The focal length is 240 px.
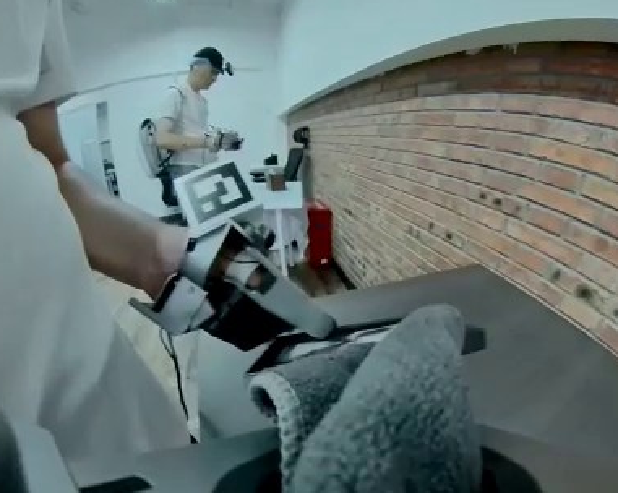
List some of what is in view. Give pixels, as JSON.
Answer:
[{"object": "fluffy grey cloth", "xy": [359, 487]}]

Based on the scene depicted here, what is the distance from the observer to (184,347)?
1.527 meters

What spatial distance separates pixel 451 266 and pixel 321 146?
5.791ft

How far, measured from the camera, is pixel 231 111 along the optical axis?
332.3 centimetres

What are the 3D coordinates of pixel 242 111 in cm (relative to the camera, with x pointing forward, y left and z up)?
(335.8, 96.2, 182.2)

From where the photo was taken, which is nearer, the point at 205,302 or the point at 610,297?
the point at 205,302

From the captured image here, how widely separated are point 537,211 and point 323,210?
174.4cm

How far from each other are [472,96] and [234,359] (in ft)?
3.210

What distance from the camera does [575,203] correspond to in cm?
36.6

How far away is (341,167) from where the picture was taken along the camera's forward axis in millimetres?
1824

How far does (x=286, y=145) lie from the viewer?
3.656m

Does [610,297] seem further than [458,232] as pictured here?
No

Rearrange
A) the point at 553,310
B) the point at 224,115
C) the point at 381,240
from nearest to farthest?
the point at 553,310, the point at 381,240, the point at 224,115

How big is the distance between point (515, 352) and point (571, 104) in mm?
620

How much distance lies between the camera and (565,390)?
0.220m

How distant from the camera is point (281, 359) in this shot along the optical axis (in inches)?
8.65

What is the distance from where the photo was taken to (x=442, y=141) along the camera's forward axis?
32.13 inches

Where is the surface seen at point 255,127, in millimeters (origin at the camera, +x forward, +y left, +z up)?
(3482, 789, 1640)
